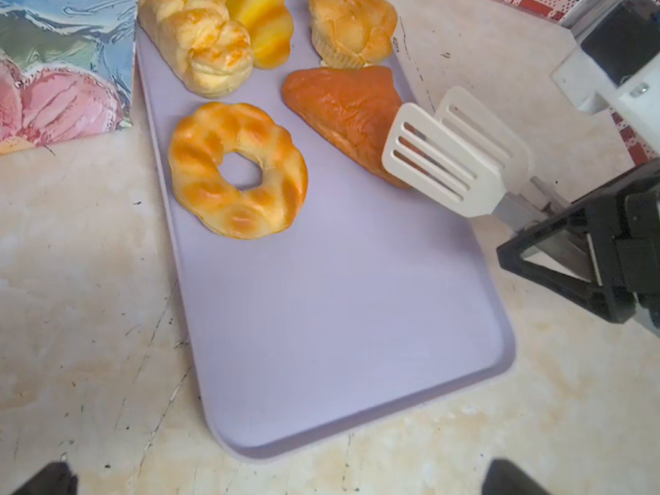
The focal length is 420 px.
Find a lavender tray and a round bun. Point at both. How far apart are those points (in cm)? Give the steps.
Lavender tray: pixel (345, 316), depth ≈ 31.1 cm
Round bun: pixel (246, 215), depth ≈ 28.6 cm
Gap in the image plane ≈ 9.9 cm
Depth gap = 31.1 − 28.6 = 2.5 cm
Straight-line distance = √(gap in the image plane² + depth gap²) = √(9.9² + 2.5²) = 10.2 cm
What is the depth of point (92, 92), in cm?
26.4
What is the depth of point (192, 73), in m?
0.318
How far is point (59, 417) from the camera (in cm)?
22.6
